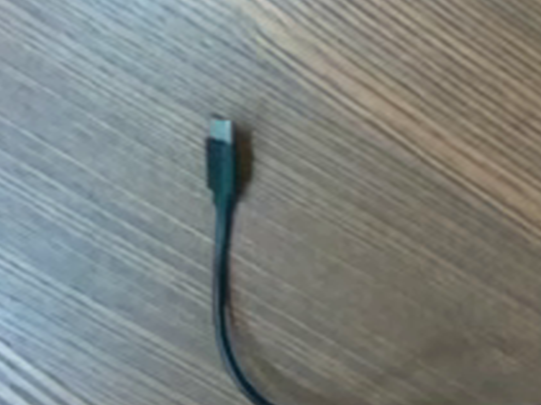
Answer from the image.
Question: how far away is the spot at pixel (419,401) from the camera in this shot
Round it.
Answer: Around 26 centimetres.

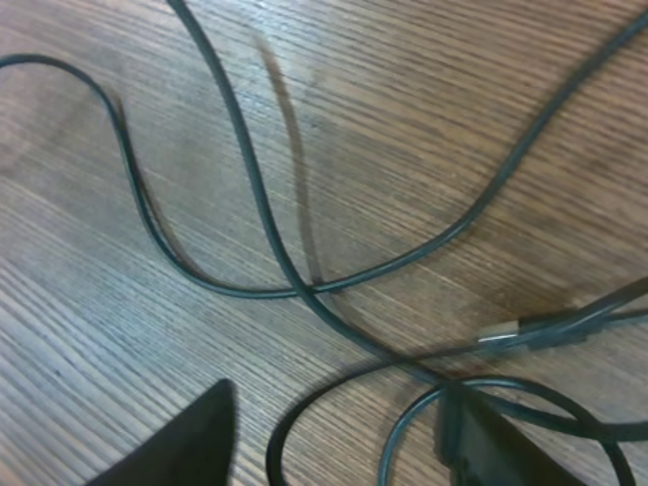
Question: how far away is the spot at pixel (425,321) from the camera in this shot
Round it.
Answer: Around 15 centimetres.

